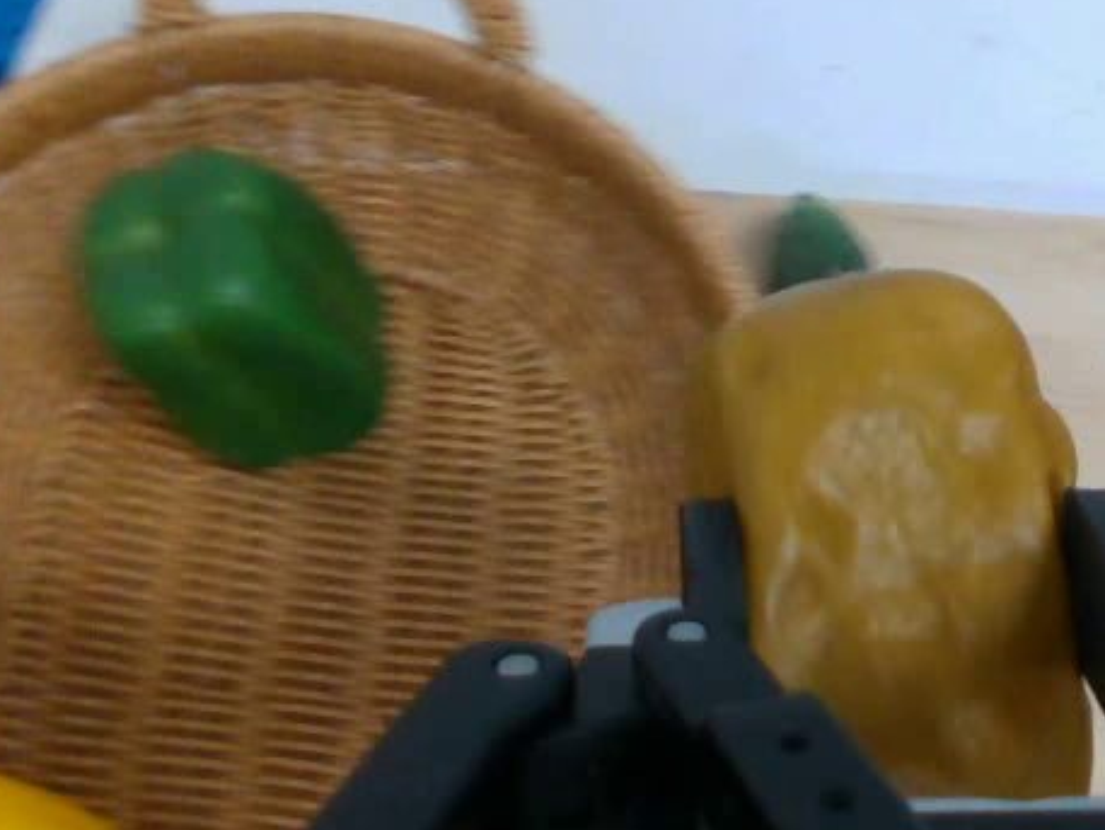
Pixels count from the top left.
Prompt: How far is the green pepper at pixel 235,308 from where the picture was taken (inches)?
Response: ~14.8 inches

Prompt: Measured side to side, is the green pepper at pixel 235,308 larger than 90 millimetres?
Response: No

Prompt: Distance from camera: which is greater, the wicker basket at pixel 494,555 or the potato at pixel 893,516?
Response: The wicker basket

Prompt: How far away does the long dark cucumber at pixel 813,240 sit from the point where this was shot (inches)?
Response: ~17.5 inches

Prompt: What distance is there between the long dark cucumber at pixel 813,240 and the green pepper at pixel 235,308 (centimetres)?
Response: ~17.1 centimetres

